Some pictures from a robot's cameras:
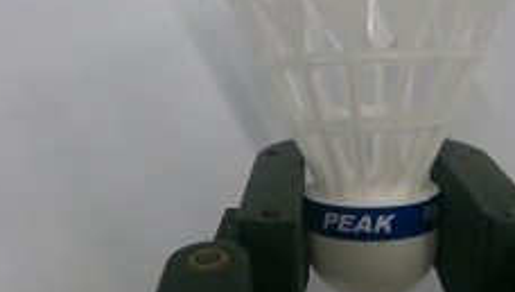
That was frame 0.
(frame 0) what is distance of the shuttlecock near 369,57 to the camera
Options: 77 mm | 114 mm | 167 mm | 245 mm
77 mm
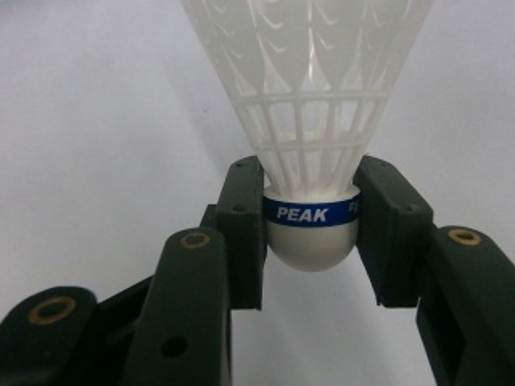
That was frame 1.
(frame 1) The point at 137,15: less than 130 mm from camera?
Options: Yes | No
No
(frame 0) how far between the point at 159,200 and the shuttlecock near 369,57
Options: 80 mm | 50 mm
80 mm
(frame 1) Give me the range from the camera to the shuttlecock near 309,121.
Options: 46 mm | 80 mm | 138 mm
80 mm
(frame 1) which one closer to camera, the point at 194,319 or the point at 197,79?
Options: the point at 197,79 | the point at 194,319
the point at 194,319
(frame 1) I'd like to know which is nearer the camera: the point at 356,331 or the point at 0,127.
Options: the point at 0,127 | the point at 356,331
the point at 356,331
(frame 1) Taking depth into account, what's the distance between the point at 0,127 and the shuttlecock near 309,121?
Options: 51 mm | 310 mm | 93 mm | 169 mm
169 mm
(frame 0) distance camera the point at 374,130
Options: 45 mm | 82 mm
82 mm
